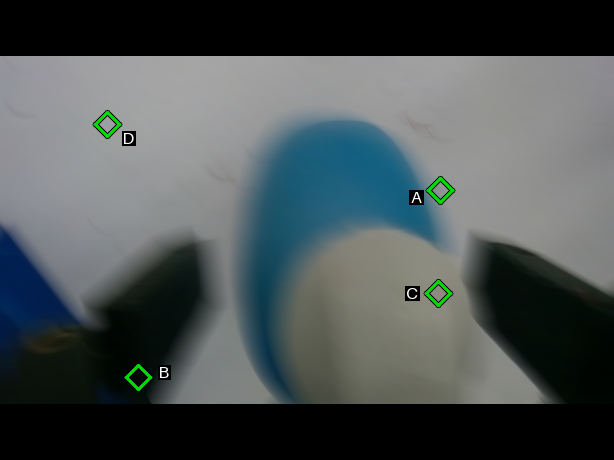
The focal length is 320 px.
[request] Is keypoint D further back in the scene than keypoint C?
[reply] Yes
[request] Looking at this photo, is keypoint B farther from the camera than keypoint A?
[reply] No
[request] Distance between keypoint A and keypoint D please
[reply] 254 millimetres
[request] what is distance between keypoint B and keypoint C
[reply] 60 millimetres
